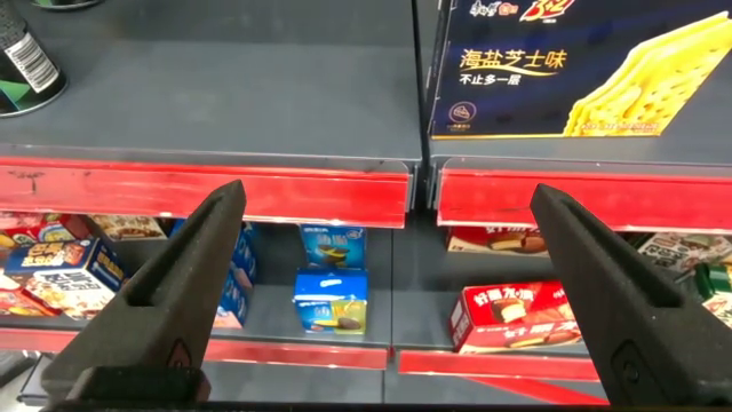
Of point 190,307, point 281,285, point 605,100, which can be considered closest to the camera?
point 190,307

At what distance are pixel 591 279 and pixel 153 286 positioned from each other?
10.3cm

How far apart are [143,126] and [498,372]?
0.551 meters

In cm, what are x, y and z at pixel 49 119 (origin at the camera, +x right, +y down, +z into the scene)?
(-22.3, -6.0, 26.6)

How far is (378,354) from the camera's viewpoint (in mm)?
567

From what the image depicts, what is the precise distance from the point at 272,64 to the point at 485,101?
0.565ft

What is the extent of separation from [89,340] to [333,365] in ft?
1.828

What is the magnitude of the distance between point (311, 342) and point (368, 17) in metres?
0.437

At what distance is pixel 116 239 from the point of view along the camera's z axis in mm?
635

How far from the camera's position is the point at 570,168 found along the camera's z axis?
9.39 inches

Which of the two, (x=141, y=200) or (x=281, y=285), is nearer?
(x=141, y=200)

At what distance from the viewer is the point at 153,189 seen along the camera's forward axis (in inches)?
9.80

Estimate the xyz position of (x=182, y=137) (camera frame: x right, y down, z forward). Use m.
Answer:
(-0.122, -0.044, 0.254)

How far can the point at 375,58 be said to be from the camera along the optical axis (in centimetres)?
30.7

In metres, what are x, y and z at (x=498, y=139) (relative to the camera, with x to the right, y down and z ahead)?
(0.089, -0.043, 0.250)

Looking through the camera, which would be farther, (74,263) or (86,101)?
(74,263)

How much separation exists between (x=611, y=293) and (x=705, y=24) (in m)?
0.193

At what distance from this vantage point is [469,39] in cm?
19.7

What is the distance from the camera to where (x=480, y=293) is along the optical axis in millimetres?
501

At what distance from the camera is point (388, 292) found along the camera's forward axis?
0.617 metres

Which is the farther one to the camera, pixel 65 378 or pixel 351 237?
pixel 351 237

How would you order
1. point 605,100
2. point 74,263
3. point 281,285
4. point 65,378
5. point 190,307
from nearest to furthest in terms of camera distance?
point 65,378
point 190,307
point 605,100
point 74,263
point 281,285

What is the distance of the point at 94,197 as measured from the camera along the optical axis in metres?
0.254
